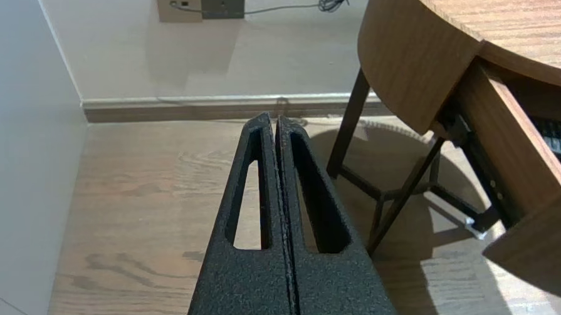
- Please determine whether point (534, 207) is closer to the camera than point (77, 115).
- yes
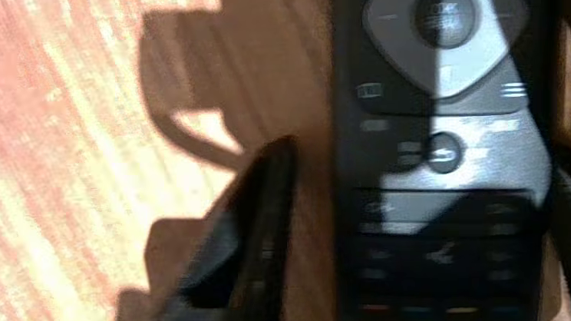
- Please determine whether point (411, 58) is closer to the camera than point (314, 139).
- yes
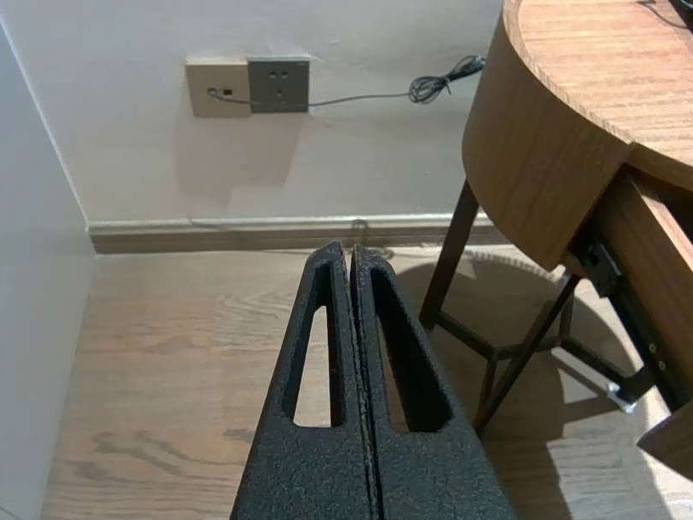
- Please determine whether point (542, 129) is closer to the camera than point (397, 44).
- yes
